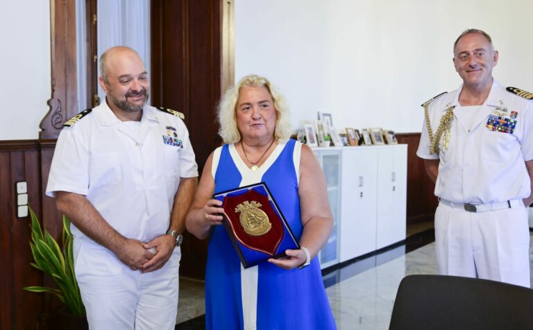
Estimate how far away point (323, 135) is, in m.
5.516
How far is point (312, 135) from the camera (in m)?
5.359
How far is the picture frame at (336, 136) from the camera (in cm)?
562.5
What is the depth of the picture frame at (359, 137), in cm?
604.3
